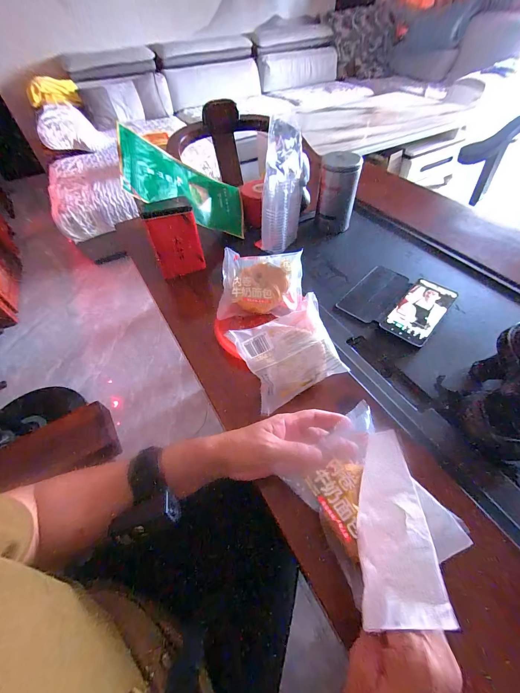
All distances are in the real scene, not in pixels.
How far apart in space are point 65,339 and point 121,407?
1.976 ft

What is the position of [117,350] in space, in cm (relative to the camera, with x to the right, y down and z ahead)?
(-71.0, 1.8, 140.1)

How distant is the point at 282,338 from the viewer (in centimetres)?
37.3

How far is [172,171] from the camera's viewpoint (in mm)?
620

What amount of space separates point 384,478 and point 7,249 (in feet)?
8.22

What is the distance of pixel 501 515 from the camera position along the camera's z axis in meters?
0.32

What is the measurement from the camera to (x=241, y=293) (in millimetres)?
462

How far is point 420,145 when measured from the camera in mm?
2052

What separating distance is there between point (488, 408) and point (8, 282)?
2.26m

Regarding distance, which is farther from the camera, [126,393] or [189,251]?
[126,393]

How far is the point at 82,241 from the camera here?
5.465 ft

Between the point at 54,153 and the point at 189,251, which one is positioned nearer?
the point at 189,251

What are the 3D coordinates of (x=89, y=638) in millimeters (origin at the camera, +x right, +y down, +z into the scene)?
(-136, 233, 224)

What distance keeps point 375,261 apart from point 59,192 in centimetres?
188.8

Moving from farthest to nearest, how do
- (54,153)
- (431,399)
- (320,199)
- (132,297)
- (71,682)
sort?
(54,153), (132,297), (320,199), (431,399), (71,682)

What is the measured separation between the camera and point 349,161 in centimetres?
59.9

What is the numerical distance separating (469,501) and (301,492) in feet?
0.66

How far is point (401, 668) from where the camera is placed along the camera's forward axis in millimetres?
178

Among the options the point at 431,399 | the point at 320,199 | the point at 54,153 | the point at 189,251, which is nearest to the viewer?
the point at 431,399

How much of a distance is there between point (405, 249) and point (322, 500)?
0.58 m

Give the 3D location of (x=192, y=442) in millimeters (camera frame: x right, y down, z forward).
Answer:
(-78, 111, 322)

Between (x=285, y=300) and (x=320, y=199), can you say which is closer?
(x=285, y=300)

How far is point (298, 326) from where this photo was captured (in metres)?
0.38
